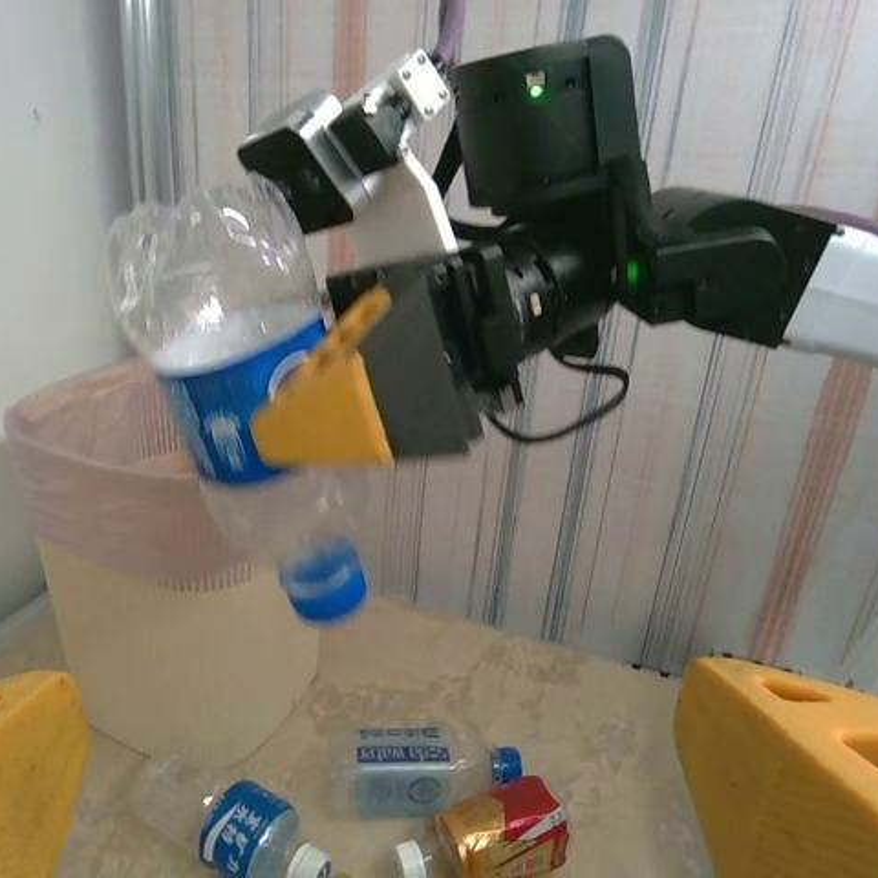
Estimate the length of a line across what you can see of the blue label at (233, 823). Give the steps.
Physical size ~ 4.1 cm
Endpoints: (214, 810), (259, 841)
Size in the image = sqrt((259 - 214)**2 + (841 - 810)**2) = 55 px
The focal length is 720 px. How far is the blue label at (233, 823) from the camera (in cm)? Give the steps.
Depth = focal length * physical size / size in the image = 720 * 4.1 / 55 = 53.7 cm
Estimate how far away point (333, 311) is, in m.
0.28
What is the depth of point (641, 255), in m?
0.30
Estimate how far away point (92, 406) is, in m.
0.67
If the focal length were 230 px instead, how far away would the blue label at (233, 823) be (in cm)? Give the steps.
Depth = focal length * physical size / size in the image = 230 * 4.1 / 55 = 17.1 cm
